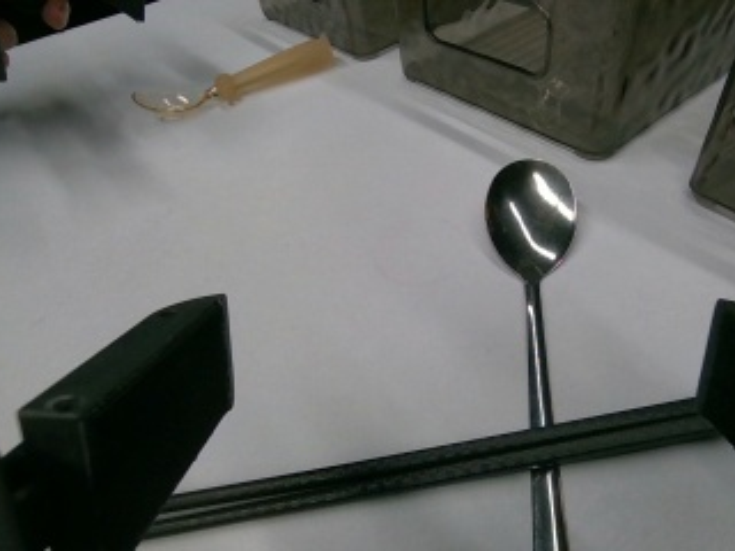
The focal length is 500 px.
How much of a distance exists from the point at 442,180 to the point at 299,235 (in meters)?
0.071

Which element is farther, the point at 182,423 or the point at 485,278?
the point at 485,278

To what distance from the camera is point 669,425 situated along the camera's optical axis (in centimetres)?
13.3

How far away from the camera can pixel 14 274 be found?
248 millimetres

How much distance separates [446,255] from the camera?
200 millimetres

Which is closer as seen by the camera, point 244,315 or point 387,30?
point 244,315

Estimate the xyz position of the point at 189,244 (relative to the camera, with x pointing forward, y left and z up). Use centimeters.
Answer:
(23.8, 8.1, 1.4)

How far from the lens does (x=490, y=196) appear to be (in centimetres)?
19.7

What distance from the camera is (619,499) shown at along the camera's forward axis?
126 millimetres

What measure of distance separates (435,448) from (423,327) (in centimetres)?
4.7

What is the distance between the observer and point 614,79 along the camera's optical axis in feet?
0.644

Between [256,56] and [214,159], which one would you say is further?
[256,56]

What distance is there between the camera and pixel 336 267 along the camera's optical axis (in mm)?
208

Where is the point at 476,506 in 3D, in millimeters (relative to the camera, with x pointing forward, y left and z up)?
(133, -30, -63)

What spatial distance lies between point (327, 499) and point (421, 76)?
0.799 ft

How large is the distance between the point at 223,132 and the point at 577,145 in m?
0.203

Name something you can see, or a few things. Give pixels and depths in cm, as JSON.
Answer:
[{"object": "metal spoon", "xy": [531, 276], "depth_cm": 18.2}, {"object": "dark chopsticks", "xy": [442, 458], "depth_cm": 14.1}]

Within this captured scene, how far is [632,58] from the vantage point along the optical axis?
191mm
